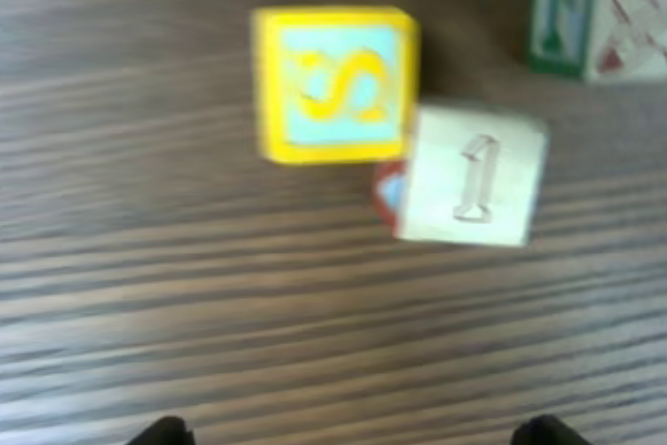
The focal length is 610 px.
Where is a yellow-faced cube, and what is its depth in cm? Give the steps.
Pixel: (335, 53)
Edges: (258, 86), (414, 86)
Size in the image = 414 − 258 = 156 px
Physical size ≈ 3.1 cm
Distance = focal length × physical size / size in the image = 610 × 3.1 / 156 = 12.1 cm
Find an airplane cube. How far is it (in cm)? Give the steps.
Pixel: (457, 196)
Edges: (377, 169), (540, 180)
Size in the image = √((540 − 377)² + (180 − 169)²) = 163 px
Physical size ≈ 3.7 cm
Distance = focal length × physical size / size in the image = 610 × 3.7 / 163 = 13.8 cm
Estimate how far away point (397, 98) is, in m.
0.122
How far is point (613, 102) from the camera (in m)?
0.163
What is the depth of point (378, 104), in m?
0.122
